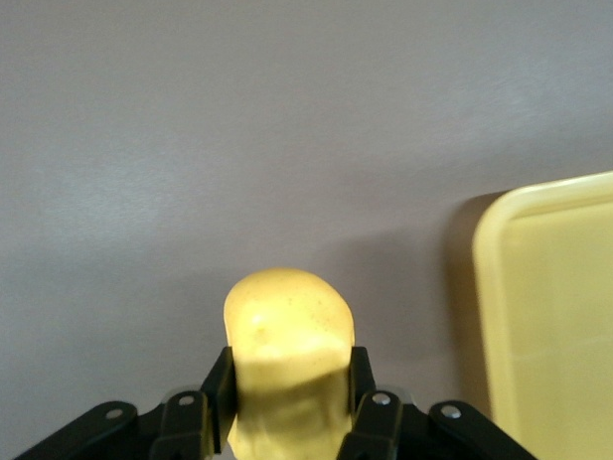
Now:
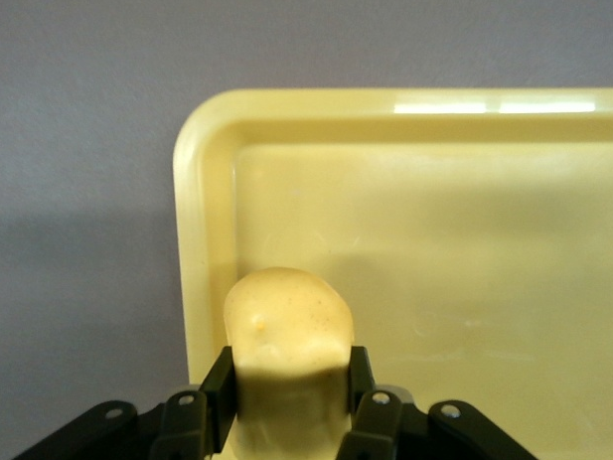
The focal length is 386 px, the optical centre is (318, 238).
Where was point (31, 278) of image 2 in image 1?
hidden
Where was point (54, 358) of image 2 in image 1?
hidden
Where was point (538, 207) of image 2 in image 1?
out of view
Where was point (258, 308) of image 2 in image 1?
moved
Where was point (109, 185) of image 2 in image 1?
[394, 272]
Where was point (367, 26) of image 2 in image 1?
[596, 109]
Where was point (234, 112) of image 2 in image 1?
[516, 203]
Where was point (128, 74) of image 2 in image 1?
[403, 180]
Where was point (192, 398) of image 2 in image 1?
on the gripper
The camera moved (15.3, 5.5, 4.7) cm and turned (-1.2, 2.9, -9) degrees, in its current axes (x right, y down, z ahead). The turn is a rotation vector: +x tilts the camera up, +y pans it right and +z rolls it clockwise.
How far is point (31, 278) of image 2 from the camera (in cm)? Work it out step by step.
Same point in image 1: hidden, so can't triangulate
Depth by eye ≈ 22.3 cm
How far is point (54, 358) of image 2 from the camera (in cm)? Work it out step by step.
Same point in image 1: hidden, so can't triangulate
Depth by eye ≈ 22.9 cm
